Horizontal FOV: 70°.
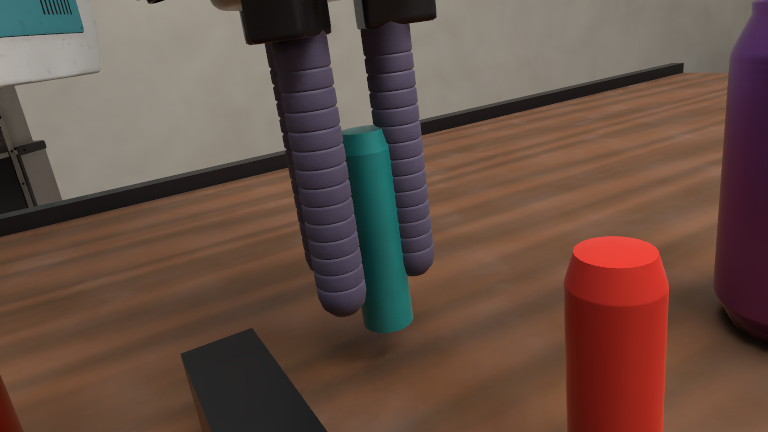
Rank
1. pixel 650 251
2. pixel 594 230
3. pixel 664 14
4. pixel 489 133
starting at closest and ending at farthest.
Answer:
pixel 650 251
pixel 594 230
pixel 489 133
pixel 664 14

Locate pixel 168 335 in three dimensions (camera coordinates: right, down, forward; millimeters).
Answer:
(-103, 57, 264)

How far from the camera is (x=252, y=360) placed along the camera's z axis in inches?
6.91

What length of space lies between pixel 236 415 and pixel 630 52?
14.215ft

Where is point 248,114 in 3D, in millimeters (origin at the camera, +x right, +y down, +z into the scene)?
(-661, -495, 2685)

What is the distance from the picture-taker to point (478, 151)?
539mm

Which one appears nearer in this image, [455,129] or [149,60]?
[455,129]

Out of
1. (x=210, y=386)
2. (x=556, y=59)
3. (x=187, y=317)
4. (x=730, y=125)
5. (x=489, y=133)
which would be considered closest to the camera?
(x=210, y=386)

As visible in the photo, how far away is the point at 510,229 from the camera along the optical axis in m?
0.336

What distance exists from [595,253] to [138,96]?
2.636 metres

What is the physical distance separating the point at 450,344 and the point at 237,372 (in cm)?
9.1

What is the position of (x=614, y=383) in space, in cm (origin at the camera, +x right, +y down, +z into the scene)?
(4.6, 3.4, 11.0)

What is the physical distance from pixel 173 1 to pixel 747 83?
2627mm

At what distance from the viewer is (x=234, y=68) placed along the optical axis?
2605mm

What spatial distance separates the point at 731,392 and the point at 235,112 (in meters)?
2.668

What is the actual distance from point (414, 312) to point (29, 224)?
391 millimetres

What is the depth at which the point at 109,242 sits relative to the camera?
414 millimetres

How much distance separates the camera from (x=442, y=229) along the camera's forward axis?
35.1 cm

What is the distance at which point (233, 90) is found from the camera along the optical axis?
2625 mm

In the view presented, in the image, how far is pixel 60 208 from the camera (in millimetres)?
485

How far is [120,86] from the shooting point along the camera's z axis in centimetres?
238.9

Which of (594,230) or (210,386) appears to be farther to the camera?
(594,230)
